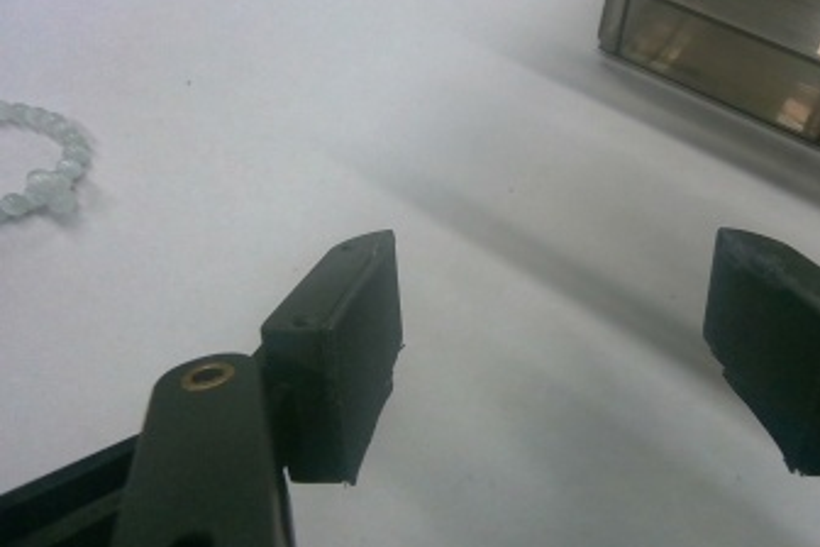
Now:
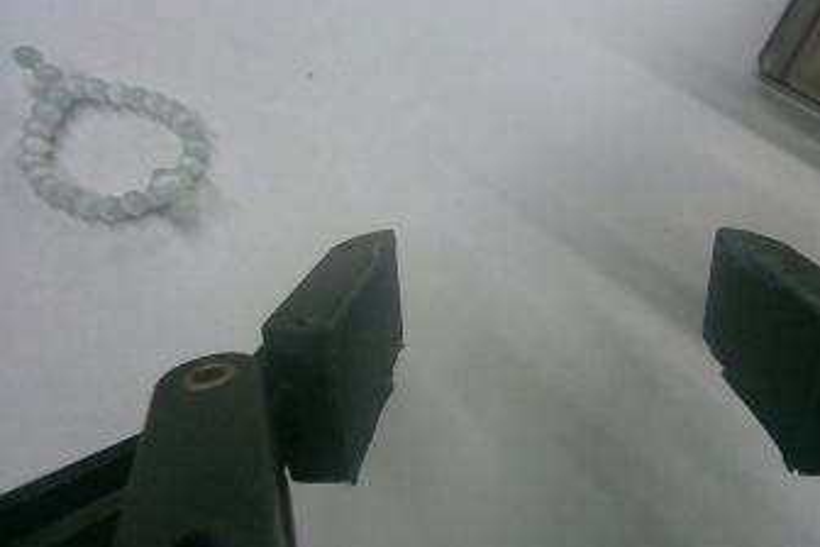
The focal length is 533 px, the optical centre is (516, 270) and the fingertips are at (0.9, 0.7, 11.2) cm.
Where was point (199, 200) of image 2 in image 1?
[79, 198]
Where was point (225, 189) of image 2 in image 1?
[106, 187]
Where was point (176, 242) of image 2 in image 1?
[58, 237]
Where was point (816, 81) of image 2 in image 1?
[646, 52]
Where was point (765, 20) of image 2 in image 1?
[595, 4]
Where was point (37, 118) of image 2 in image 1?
out of view
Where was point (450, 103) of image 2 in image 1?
[320, 98]
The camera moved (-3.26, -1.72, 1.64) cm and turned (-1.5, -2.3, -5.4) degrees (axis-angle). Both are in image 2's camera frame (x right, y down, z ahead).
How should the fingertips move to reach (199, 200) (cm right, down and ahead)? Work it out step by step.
Match in image 1: (79, 198)
Lens distortion: small
Without the rotation = (79, 198) rotated by (1.5, 2.3, 5.4) degrees = (121, 147)
Disparity in x = 121 − 199 = -78 px
Pixels from centre = 121 − 516 = -395 px
Depth = (focal length × move right − pixels from centre × move ahead) / disparity = (533 × (-3.26) − (-395) × 1.64) / (-78) = (-1737.58 − (-647.8)) / (-78) = -1089.78 / (-78) = 14.0 cm
Right of the camera = (x − centre x) × depth / focal length = (199 − 516) × 14.0 / 533 = -8.3 cm
Down from the camera = (y − centre y) × depth / focal length = (200 − 270) × 14.0 / 533 = -1.8 cm
Offset = (right, down, depth) − fingertips = (-8.3, -1.8, 14.0) − (0.9, 0.7, 11.2) = (-9.2, -2.5, 2.8) cm
Between the fingers? no
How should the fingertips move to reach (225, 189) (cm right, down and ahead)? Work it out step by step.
Match in image 1: (106, 187)
Lens distortion: small
Without the rotation = (106, 187) rotated by (1.5, 2.3, 5.4) degrees = (147, 139)
Disparity in x = 147 − 225 = -78 px
Pixels from centre = 147 − 516 = -369 px
Depth = (focal length × move right − pixels from centre × move ahead) / disparity = (533 × (-3.26) − (-369) × 1.64) / (-78) = (-1737.58 − (-605.16)) / (-78) = -1132.42 / (-78) = 14.5 cm
Right of the camera = (x − centre x) × depth / focal length = (225 − 516) × 14.5 / 533 = -7.9 cm
Down from the camera = (y − centre y) × depth / focal length = (189 − 270) × 14.5 / 533 = -2.2 cm
Offset = (right, down, depth) − fingertips = (-7.9, -2.2, 14.5) − (0.9, 0.7, 11.2) = (-8.8, -2.9, 3.3) cm
Between the fingers? no
